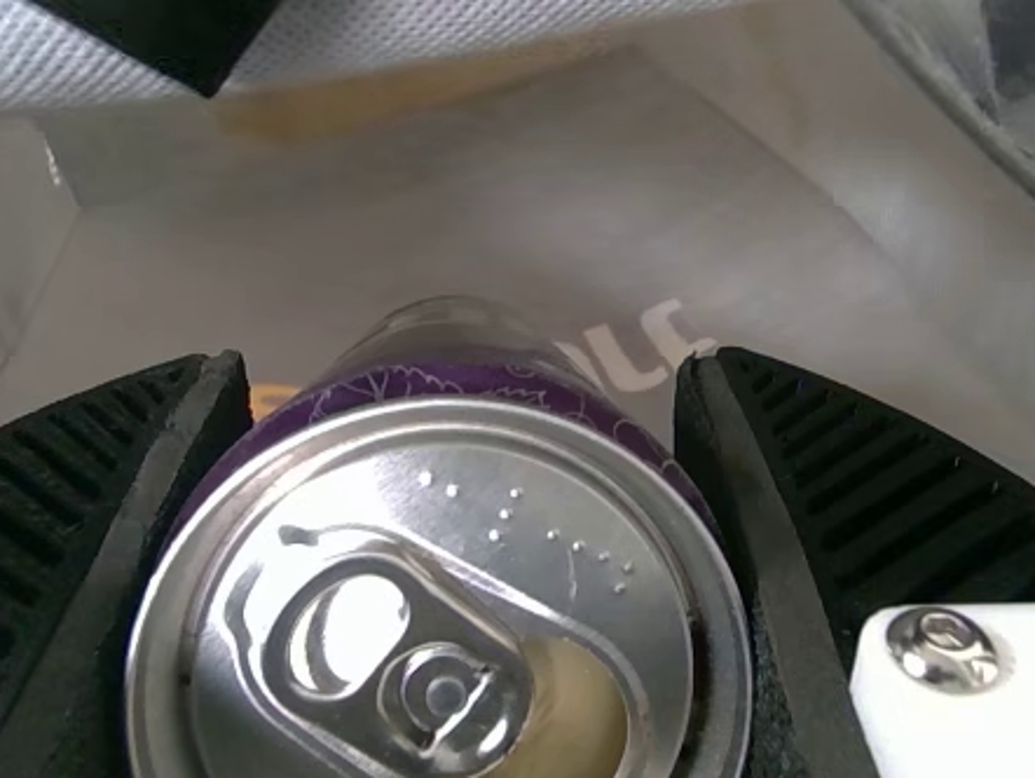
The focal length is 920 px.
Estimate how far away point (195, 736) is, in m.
0.080
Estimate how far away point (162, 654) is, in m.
0.079
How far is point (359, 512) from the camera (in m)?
0.082
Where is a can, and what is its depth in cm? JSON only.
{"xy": [436, 645], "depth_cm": 7.9}
